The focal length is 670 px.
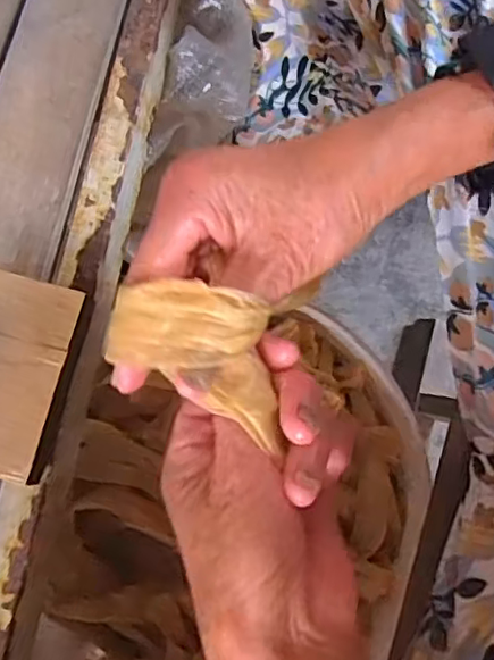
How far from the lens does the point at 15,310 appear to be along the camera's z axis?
12.71 inches

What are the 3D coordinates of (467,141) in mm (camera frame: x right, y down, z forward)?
(83, -71, 239)

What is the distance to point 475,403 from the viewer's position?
12.62 inches

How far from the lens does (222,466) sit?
25.2cm

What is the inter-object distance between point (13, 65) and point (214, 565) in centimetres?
28.7

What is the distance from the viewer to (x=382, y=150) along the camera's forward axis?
0.23 m

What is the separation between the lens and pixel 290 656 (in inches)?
9.16

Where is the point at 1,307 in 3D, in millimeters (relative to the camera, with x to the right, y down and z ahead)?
(-115, -14, 324)

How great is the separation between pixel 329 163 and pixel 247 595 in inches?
5.67

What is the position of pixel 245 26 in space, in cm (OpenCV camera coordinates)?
(-0.1, -19.8, 40.6)

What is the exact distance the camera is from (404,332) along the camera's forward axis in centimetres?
68.9

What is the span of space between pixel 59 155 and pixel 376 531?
29.7cm

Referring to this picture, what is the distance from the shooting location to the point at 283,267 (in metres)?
0.24

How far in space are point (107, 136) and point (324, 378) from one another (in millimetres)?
203

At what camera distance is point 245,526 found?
0.24 meters

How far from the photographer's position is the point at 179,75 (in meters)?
0.39

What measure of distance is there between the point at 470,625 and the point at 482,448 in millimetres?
69

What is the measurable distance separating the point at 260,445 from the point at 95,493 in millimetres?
244
